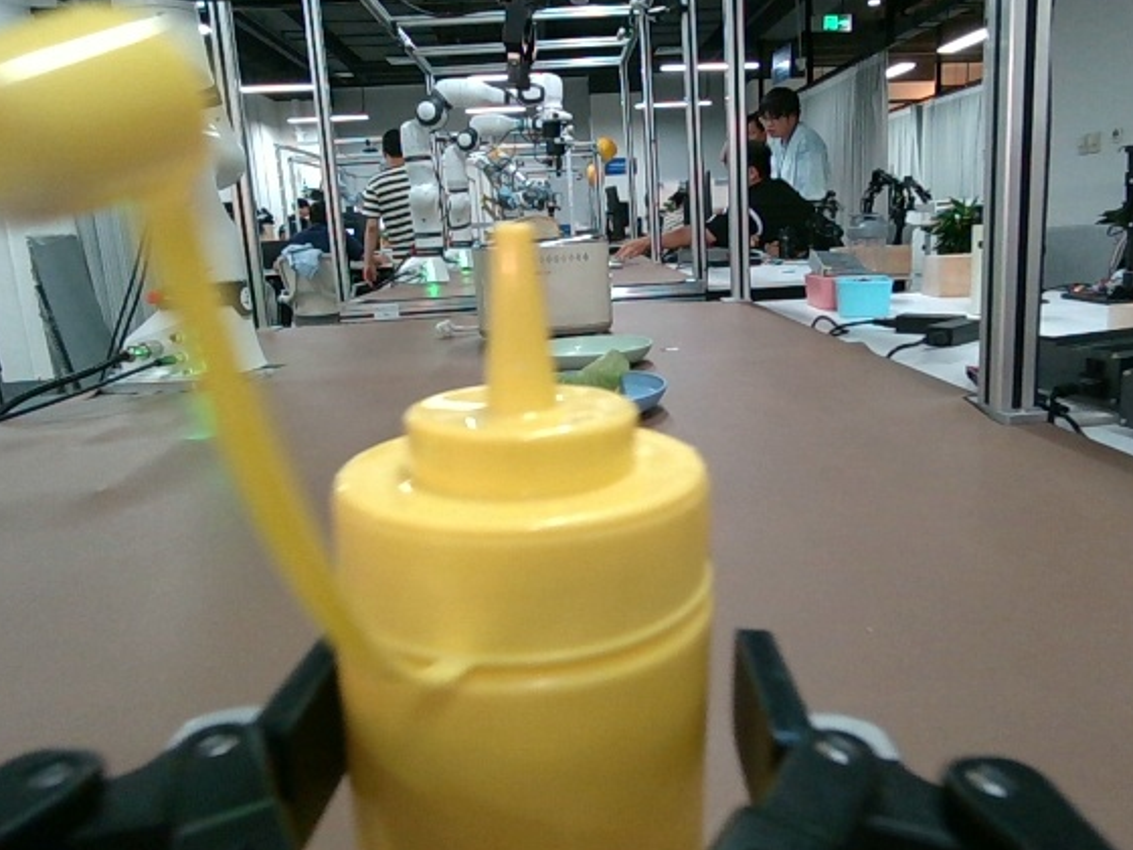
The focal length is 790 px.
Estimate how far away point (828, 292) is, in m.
1.709
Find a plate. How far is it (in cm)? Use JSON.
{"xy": [571, 351], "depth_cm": 116.8}
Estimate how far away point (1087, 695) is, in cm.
32.3
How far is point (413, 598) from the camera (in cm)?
10.4
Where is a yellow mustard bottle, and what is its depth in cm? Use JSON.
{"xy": [520, 541], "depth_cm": 10.0}
